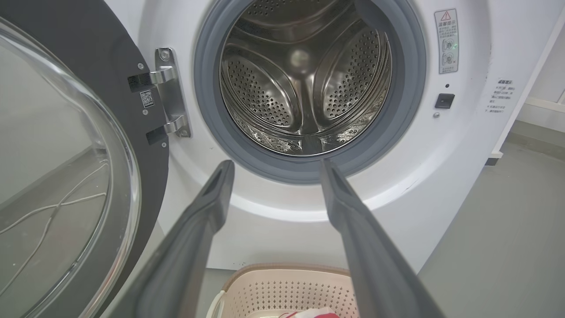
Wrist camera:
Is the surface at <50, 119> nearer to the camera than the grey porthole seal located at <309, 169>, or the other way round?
the surface at <50, 119>
